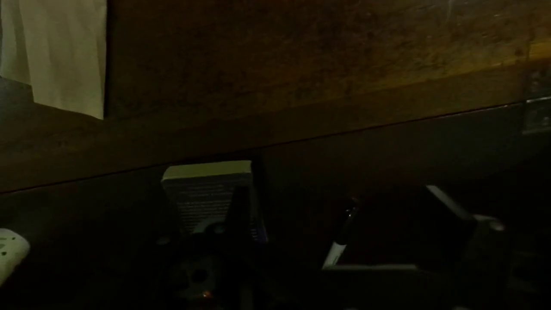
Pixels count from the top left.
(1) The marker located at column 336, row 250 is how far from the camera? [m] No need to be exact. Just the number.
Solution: 0.41
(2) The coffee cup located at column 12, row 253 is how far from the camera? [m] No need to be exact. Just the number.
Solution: 0.46
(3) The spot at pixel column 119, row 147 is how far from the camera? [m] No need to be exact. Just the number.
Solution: 0.39
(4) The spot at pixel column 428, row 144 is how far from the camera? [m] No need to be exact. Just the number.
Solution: 0.33
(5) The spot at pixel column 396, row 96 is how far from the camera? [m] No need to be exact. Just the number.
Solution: 0.31
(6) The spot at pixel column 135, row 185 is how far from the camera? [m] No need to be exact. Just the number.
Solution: 0.41
